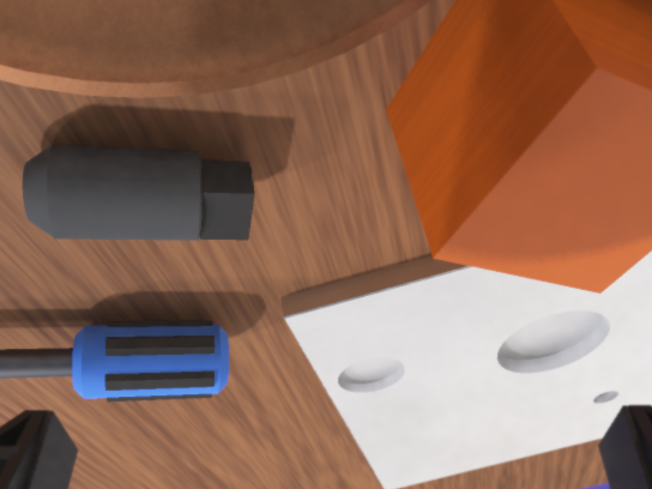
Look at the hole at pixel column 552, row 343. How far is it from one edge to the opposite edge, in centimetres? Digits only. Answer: 4.6
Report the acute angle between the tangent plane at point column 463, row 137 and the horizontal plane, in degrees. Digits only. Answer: 90
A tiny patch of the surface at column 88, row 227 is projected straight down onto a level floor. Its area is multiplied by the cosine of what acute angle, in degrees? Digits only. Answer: 3
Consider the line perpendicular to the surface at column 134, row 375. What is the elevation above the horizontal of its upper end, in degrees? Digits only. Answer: 33
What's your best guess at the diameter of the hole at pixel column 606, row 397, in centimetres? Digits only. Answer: 1.2
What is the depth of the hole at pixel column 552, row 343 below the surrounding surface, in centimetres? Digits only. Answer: 0.7
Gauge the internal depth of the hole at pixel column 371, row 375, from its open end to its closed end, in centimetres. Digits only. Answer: 0.4
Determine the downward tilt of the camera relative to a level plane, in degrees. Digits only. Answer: 40
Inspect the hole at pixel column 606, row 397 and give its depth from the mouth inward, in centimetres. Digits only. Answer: 0.4
